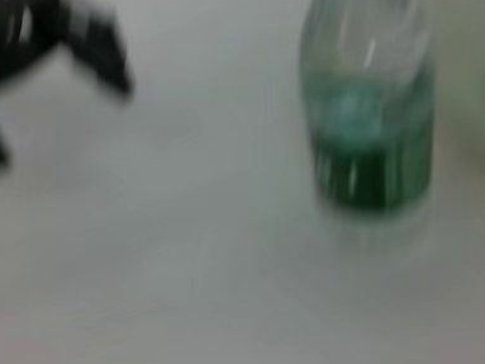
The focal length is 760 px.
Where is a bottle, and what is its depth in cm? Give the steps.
Position in the image: (365, 62)
Edges: (300, 73), (429, 56)
Size in the image = √((429 − 300)² + (73 − 56)²) = 130 px
Real size ≈ 5.5 cm
Distance = focal length × real size ÷ size in the image = 760 × 5.5 ÷ 130 = 32.2 cm
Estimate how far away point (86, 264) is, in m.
0.41
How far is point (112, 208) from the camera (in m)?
0.44
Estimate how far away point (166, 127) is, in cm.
48.7
